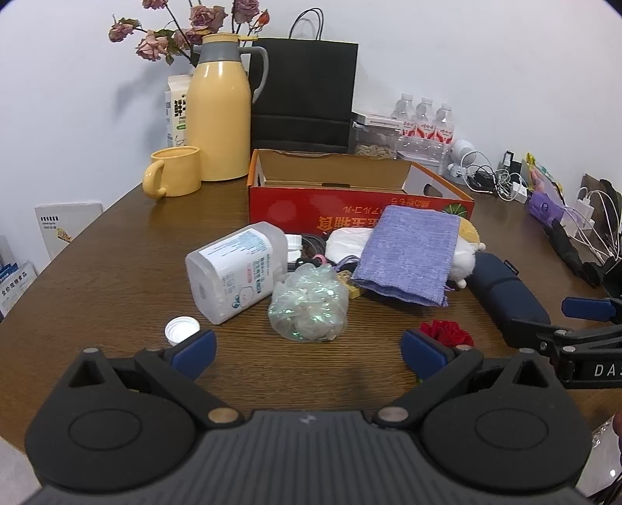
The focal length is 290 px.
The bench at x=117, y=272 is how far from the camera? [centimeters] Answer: 28.1 centimeters
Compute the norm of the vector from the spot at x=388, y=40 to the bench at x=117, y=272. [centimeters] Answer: 80.3 centimeters
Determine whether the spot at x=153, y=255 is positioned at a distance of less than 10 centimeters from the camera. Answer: No
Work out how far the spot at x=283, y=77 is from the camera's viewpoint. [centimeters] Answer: 57.1 centimeters
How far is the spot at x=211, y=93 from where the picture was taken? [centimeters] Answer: 45.4 centimeters
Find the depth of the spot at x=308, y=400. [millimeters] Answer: 184 millimeters
